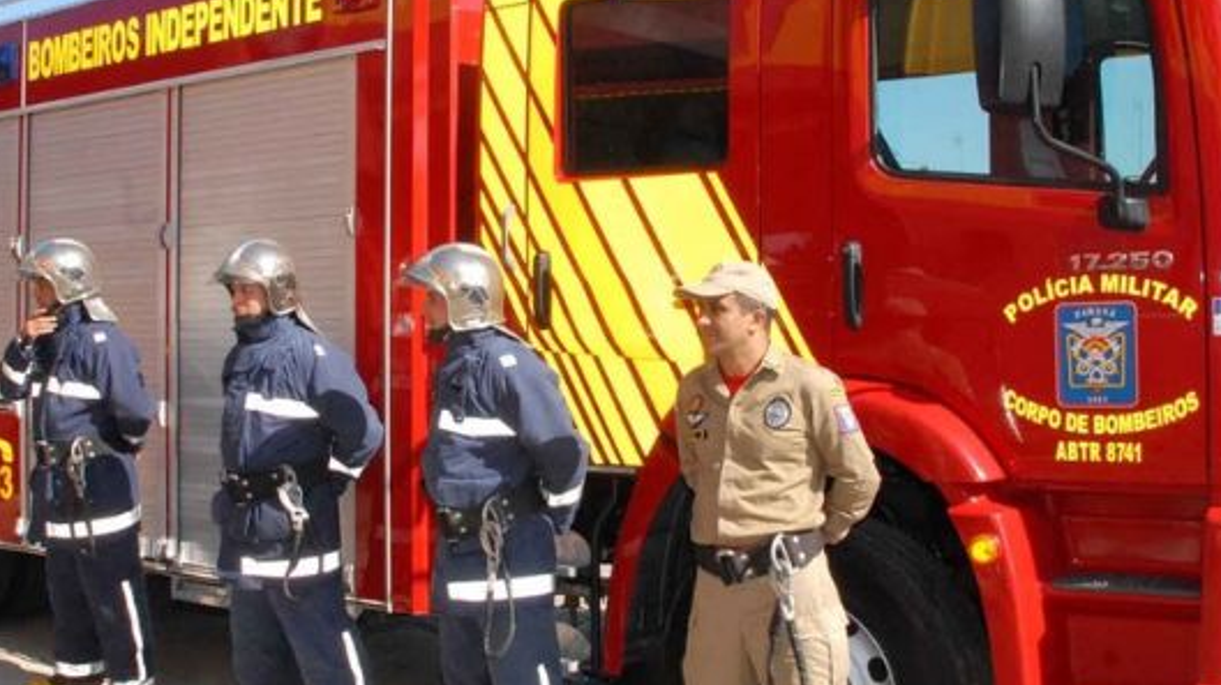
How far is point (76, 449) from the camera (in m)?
5.55
